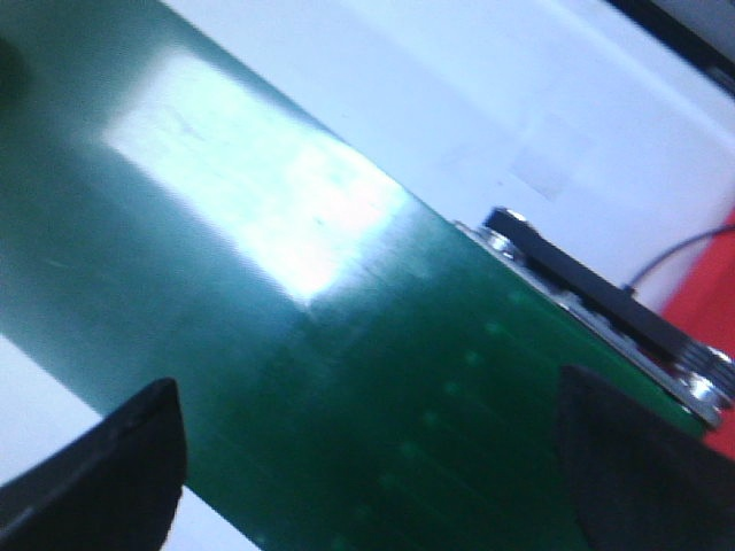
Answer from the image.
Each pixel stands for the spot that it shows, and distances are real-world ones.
Going straight from the spot at pixel (206, 171) to the spot at pixel (154, 286) covers 5.0 centimeters.
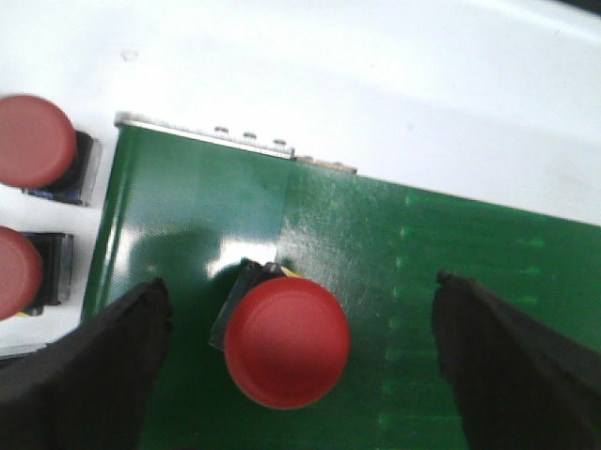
Going straight from the spot at pixel (467, 78) to the spot at pixel (60, 164) covers 26.3 centimeters.
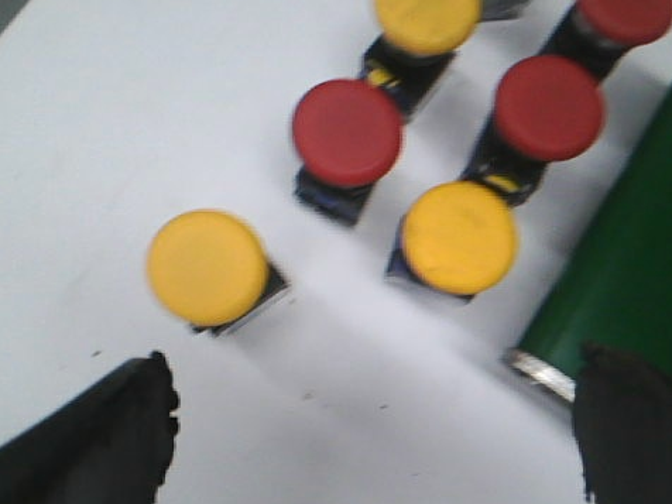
Going straight from the spot at pixel (556, 487) to the spot at pixel (384, 170) covers 15.6 centimeters.
